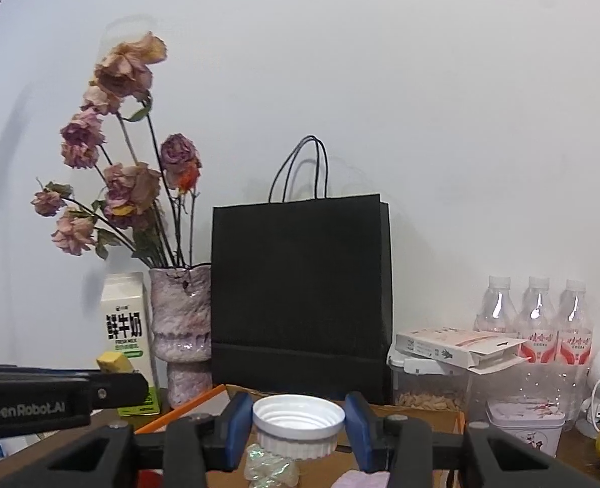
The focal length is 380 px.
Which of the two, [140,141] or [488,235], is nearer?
[488,235]

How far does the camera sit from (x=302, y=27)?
23.99 inches

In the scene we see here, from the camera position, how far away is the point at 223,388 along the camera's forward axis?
490 mm

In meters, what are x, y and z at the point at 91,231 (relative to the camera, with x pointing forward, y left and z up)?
(0.518, 0.320, 0.031)

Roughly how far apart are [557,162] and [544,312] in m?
0.228

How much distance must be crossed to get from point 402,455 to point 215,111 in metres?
0.691

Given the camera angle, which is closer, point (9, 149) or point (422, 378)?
point (422, 378)

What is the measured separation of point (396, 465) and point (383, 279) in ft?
1.249

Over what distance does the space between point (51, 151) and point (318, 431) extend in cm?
107.8

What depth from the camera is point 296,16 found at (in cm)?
61.4

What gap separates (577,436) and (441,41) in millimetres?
645

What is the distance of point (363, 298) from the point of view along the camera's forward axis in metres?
0.446

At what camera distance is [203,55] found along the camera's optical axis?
683 mm

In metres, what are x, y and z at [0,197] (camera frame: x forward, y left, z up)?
(0.978, 1.018, 0.217)

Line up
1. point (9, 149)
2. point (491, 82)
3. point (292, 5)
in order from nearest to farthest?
point (491, 82) < point (292, 5) < point (9, 149)

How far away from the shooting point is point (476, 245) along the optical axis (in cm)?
50.9

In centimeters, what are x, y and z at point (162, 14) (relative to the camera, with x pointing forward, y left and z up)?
(73.1, 31.6, 56.5)

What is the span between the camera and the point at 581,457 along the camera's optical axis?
32.2cm

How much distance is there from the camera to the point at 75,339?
31.93 inches

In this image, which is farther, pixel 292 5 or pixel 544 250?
pixel 292 5

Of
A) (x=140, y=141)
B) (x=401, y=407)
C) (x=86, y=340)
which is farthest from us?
(x=86, y=340)

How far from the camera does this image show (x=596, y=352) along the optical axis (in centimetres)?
41.9

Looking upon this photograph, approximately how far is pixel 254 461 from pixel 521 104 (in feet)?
2.008
